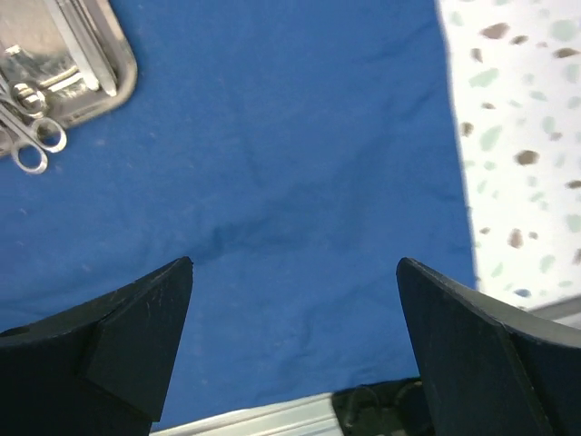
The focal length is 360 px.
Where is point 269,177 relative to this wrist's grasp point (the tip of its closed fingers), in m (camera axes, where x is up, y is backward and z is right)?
(0.060, -0.178, -0.025)

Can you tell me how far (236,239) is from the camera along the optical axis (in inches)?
13.59

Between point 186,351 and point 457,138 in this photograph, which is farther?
point 186,351

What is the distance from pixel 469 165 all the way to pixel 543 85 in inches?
3.48

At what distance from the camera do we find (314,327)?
0.377 metres

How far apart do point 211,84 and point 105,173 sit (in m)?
0.127

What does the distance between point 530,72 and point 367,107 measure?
5.62 inches

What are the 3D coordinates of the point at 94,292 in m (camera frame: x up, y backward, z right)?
(-0.069, -0.359, -0.206)

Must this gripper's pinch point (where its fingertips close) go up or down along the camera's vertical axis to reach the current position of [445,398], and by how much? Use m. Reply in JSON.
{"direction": "down", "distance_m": 0.033}

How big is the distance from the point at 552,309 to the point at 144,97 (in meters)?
0.454

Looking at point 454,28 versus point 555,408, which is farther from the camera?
point 454,28

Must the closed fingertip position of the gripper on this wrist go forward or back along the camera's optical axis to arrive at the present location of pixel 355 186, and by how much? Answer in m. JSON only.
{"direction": "forward", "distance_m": 0.181}

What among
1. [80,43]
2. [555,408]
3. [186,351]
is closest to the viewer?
[555,408]

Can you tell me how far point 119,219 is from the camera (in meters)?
0.337

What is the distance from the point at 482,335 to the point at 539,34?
0.321 m

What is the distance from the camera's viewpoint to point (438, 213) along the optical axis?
1.115ft

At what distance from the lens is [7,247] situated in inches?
13.57

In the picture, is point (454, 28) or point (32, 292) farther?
point (32, 292)

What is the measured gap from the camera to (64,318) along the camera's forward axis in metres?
0.085

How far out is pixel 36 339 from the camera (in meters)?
0.066

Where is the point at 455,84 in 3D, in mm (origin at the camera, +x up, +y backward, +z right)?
(120, -304, 135)

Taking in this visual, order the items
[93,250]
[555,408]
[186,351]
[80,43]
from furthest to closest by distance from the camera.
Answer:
[186,351], [93,250], [80,43], [555,408]

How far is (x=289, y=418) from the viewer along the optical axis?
1.364 feet

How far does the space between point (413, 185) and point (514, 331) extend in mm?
272

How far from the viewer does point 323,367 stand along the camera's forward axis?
391 mm

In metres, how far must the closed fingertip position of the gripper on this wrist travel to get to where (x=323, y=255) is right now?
0.205

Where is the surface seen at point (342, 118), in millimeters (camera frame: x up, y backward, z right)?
(92, -311, 39)
